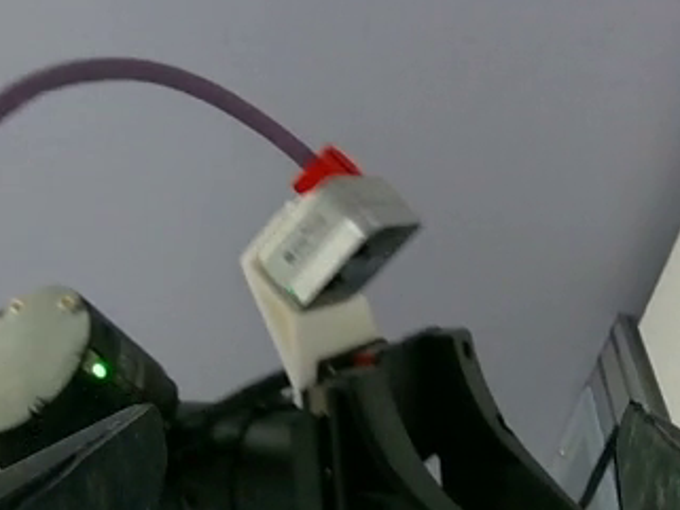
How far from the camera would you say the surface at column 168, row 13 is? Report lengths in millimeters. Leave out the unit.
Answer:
621
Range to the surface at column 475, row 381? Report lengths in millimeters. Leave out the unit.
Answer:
317
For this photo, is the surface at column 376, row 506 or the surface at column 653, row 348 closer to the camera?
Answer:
surface at column 376, row 506
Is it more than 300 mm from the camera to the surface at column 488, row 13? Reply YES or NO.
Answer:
YES
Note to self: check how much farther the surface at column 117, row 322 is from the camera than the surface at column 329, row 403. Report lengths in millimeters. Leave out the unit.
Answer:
487
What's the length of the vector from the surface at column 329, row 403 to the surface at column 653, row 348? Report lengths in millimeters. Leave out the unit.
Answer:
415
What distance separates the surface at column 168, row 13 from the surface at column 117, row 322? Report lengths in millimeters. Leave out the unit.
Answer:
267
